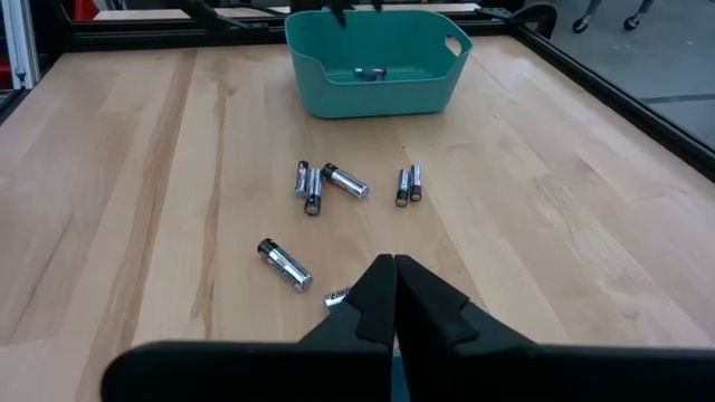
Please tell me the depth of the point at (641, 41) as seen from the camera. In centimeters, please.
306.2 cm
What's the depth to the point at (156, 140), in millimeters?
377 mm
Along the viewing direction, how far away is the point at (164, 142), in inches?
14.7 in
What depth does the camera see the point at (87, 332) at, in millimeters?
228 mm
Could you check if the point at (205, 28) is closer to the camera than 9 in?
no
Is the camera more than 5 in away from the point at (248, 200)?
yes
